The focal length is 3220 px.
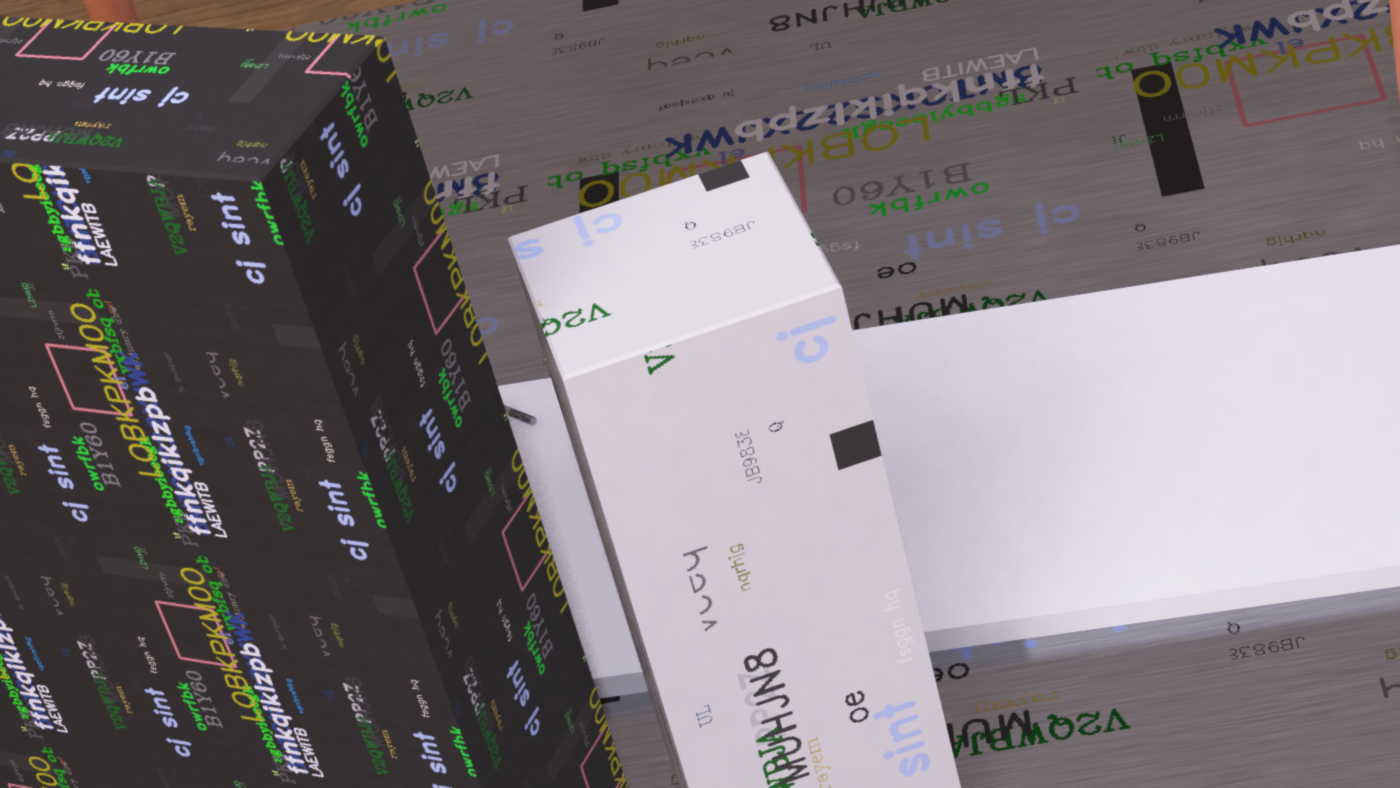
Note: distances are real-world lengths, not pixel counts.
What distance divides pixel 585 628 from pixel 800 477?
0.191m

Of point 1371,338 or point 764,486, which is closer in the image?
point 764,486

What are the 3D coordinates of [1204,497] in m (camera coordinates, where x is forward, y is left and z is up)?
(0.964, -0.151, -0.031)

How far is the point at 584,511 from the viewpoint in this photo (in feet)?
3.361

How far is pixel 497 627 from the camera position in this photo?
77.8cm

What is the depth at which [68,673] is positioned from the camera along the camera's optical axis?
32.29 inches

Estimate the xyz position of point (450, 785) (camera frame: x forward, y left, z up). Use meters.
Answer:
(0.782, 0.061, -0.095)

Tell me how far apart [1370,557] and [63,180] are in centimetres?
41.4

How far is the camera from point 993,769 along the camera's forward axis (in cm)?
90.5

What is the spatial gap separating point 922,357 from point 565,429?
0.393ft

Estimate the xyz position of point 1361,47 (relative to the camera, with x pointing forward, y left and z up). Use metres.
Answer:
(1.151, -0.237, 0.124)

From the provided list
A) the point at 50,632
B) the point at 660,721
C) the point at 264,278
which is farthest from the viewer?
the point at 660,721

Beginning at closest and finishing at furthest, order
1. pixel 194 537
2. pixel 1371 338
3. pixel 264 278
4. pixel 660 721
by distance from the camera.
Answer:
pixel 264 278 → pixel 194 537 → pixel 660 721 → pixel 1371 338

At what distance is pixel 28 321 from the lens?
0.734 meters

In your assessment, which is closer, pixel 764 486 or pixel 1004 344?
pixel 764 486

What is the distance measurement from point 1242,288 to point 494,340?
262mm

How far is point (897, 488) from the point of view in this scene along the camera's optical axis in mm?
999

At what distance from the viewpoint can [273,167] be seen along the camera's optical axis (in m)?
0.675

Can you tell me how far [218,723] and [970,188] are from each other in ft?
1.386

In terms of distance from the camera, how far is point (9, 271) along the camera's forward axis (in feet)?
2.380

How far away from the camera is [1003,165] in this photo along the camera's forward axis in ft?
3.745

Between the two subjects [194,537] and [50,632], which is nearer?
[194,537]

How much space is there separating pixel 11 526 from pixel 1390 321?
449mm
